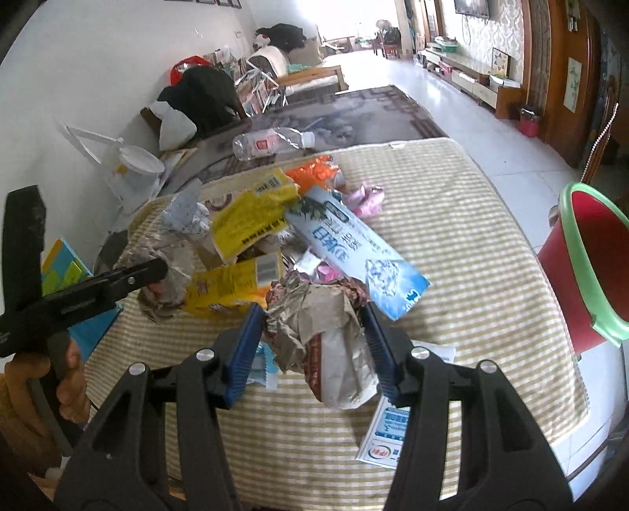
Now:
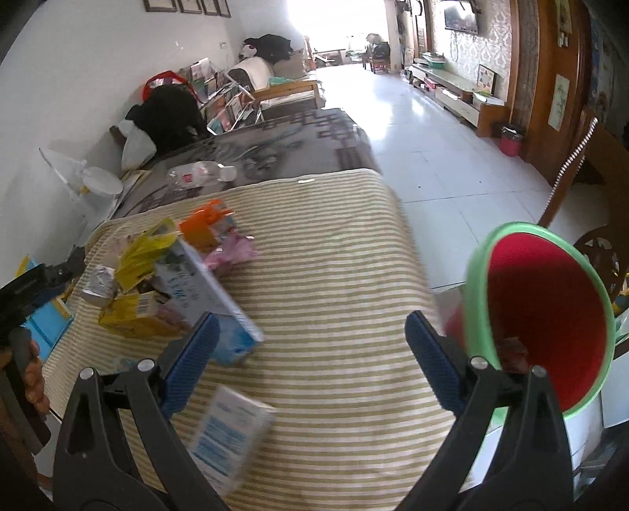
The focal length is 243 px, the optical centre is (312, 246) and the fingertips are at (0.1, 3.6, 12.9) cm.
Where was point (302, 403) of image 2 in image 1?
[465, 342]
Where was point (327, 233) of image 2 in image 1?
[438, 190]
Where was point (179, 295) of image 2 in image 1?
[332, 246]
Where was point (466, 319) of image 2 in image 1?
[572, 260]
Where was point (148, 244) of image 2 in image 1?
[257, 199]
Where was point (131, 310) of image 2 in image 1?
[244, 281]
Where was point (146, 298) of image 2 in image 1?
[268, 261]
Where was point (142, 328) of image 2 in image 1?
[255, 302]
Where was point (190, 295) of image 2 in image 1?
[347, 244]
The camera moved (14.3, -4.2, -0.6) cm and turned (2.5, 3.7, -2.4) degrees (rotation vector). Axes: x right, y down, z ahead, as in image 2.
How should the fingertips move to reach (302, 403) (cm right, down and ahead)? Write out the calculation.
Match in image 1: (465, 342)
Lens distortion: too large to triangulate
Estimated depth ≈ 19.7 cm
Right of the camera ≈ -1.0 cm
Down from the camera ≈ 15.1 cm
From the fingertips = (right, down, depth) - fingertips = (-1.0, 15.1, 19.7) - (0.1, 3.6, 12.9) = (-1.1, 11.5, 6.8) cm
Between the fingers? no
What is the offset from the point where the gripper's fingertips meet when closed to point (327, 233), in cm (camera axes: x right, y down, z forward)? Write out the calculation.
Match in image 1: (438, 190)
Lens distortion: too large to triangulate
Estimated depth ≈ 32.7 cm
Right of the camera = (x - centre x) × depth / focal length = (327 - 312) × 32.7 / 243 = 2.0 cm
Down from the camera = (y - centre y) × depth / focal length = (233 - 246) × 32.7 / 243 = -1.7 cm
From the fingertips = (right, down, depth) - fingertips = (2.0, -1.7, 32.7) - (0.1, 3.6, 12.9) = (1.9, -5.3, 19.8) cm
Between the fingers? no
